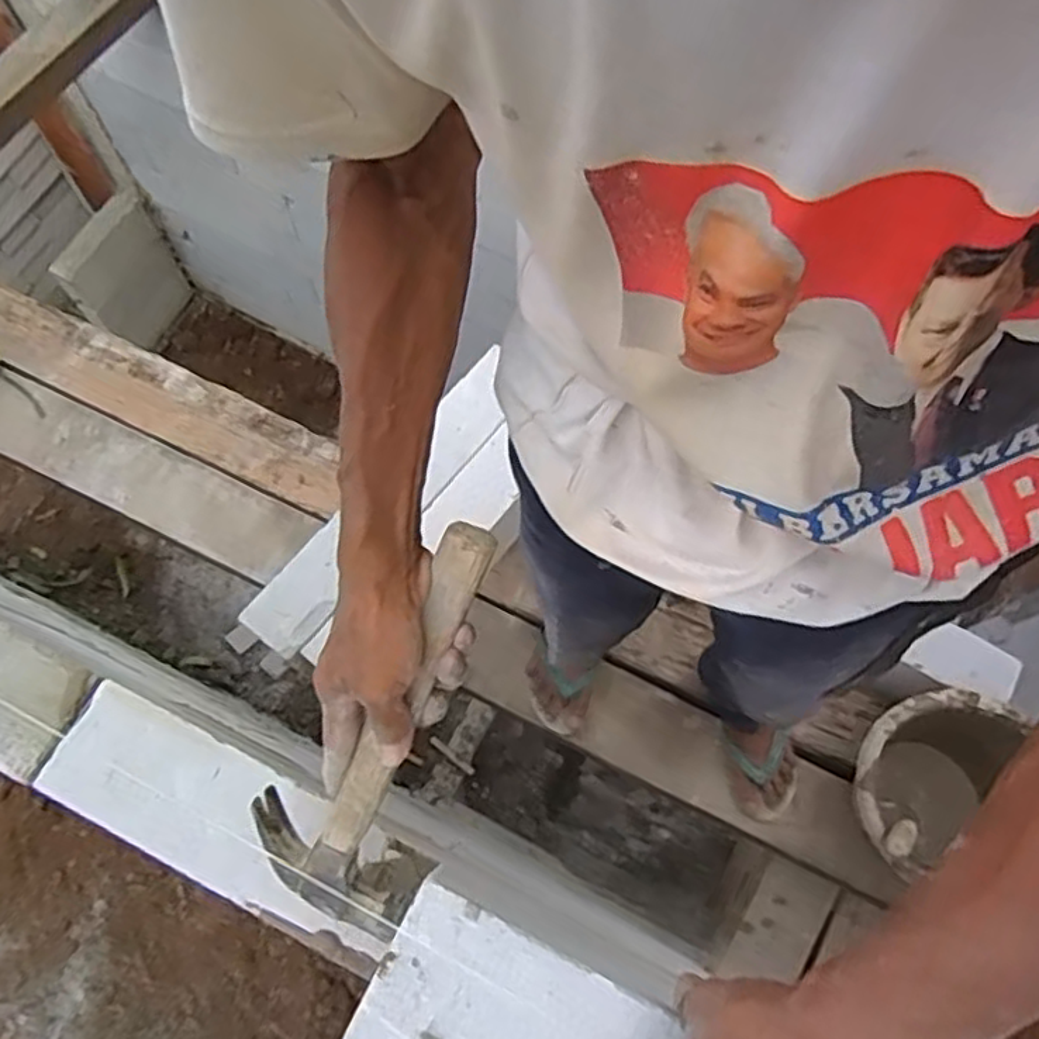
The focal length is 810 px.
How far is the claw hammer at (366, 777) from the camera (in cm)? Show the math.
Edge pixels: (496, 539), (294, 892)
Real span parallel to the image plane ≈ 27.7 cm
Apparent span = √((496 − 294)² + (892 − 539)²) = 407 px
Depth = focal length × real span / apparent span = 810 × 27.7 / 407 = 55.1 cm
